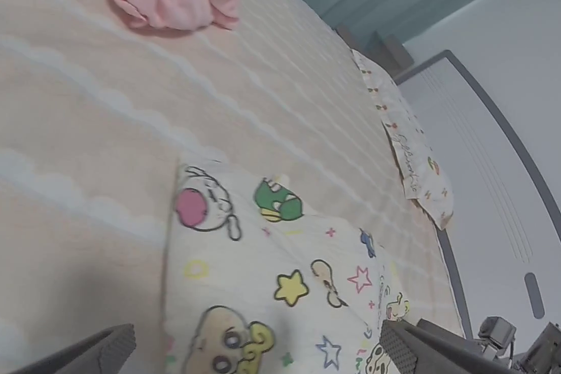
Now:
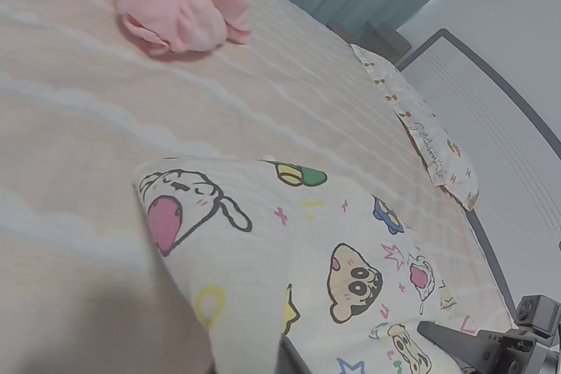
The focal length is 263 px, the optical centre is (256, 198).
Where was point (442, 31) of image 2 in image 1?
[446, 52]
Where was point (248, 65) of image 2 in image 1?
[228, 50]
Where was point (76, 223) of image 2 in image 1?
[25, 161]
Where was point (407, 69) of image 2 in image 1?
[405, 83]
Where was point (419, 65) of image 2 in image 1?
[418, 81]
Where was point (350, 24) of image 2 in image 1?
[357, 31]
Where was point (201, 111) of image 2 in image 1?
[164, 84]
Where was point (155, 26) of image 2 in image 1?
[136, 1]
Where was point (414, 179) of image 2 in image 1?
[384, 188]
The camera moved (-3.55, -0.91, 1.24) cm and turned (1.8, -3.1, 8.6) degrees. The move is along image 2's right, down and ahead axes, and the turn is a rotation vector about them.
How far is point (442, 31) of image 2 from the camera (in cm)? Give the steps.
Match in image 1: (446, 52)
Lens distortion: too large to triangulate
Estimated depth ≈ 107.9 cm
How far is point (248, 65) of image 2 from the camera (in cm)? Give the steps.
Match in image 1: (228, 50)
Lens distortion: too large to triangulate
Estimated depth ≈ 29.6 cm
